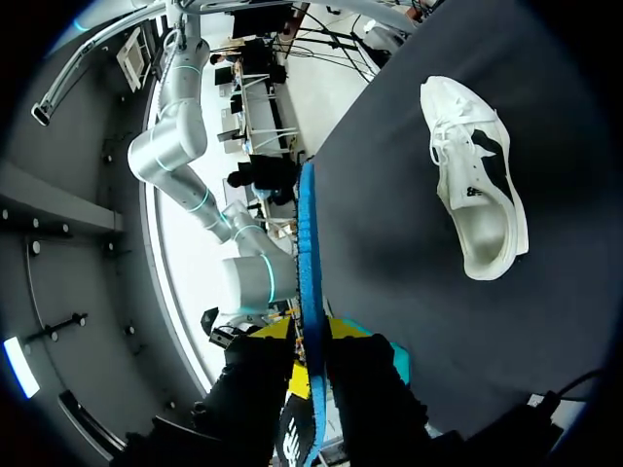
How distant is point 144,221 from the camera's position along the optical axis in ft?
7.751

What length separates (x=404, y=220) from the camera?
0.412 meters

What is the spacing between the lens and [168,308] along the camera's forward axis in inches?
93.00

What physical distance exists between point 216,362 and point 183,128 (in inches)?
148.26

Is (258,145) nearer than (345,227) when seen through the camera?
No

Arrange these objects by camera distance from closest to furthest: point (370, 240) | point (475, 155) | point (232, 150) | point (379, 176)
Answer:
1. point (475, 155)
2. point (379, 176)
3. point (370, 240)
4. point (232, 150)

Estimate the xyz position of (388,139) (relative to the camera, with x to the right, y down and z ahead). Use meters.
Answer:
(0.169, -0.212, 0.382)

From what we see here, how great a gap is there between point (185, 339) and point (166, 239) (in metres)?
1.617

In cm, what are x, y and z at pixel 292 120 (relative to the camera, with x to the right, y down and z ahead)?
(-28.1, -191.3, 292.2)

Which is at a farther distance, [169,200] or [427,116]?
[169,200]

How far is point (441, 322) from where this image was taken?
347mm

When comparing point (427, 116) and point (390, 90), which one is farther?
point (390, 90)

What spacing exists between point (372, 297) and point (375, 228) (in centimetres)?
23.3

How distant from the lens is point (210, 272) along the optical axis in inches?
117.09

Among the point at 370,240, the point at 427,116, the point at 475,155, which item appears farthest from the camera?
the point at 370,240

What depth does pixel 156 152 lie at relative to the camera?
0.980 feet

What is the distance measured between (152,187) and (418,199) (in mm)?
3583

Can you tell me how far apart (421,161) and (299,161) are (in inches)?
112.84

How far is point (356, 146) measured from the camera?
19.57 inches

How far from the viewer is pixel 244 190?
3098mm

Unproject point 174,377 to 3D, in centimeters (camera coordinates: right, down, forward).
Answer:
(-223.3, 228.9, 225.7)

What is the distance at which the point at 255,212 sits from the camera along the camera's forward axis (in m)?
3.195

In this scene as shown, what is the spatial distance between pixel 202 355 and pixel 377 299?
3561mm
